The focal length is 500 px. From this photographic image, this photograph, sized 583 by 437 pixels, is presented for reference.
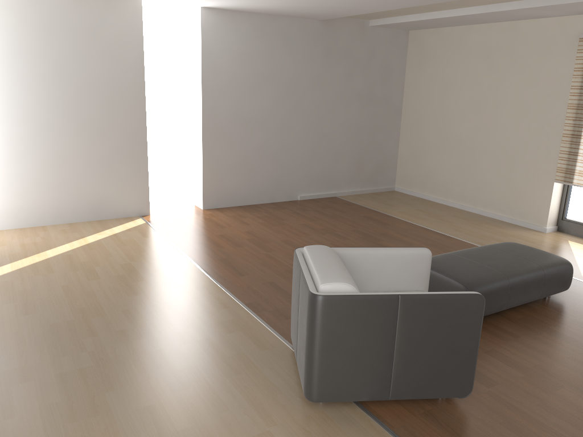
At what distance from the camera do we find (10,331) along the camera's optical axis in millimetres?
3358

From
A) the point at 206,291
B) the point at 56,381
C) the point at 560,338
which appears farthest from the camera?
the point at 206,291

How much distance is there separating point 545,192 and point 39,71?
234 inches

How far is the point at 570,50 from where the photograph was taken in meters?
5.73

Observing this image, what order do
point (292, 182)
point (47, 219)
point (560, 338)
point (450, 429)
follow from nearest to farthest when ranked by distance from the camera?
point (450, 429), point (560, 338), point (47, 219), point (292, 182)

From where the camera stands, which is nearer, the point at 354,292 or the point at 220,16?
the point at 354,292

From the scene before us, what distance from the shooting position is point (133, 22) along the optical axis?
5.70m

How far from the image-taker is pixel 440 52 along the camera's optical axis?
7312mm

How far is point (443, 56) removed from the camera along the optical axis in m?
7.28

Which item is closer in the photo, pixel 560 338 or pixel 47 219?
pixel 560 338

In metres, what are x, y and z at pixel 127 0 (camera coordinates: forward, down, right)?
(5.62, -2.42, -1.82)

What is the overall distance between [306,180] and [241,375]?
476 centimetres

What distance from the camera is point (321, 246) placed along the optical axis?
3.10 meters

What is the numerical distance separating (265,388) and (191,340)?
72 centimetres

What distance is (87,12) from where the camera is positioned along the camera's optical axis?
5.44 metres

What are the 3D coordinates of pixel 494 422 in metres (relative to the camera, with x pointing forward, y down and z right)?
(2.62, 1.06, 1.05)

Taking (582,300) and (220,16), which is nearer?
(582,300)

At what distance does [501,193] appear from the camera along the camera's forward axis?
6.69 metres

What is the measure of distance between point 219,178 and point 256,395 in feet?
14.1

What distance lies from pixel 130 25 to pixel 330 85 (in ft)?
9.41

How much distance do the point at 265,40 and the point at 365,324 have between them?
16.4ft

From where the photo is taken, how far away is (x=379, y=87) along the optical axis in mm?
7739

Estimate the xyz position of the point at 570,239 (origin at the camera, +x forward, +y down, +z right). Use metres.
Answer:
(5.96, 0.25, 3.29)
